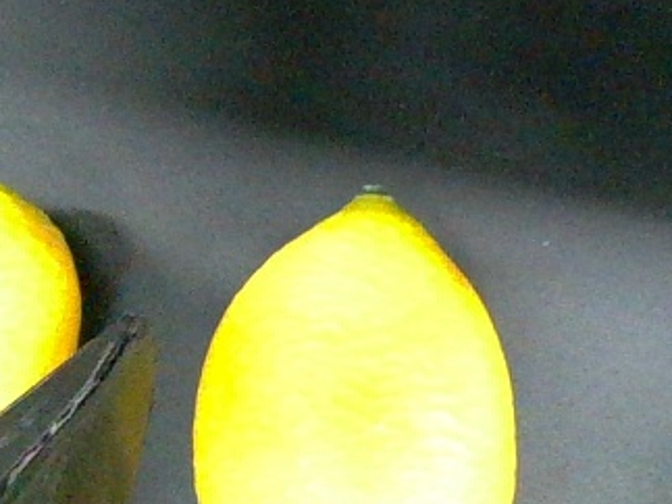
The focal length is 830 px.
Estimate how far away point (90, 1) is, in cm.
21.8
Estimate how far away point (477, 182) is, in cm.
21.1
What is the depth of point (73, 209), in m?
0.213
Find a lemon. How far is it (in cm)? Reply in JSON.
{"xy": [358, 452], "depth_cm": 14.8}
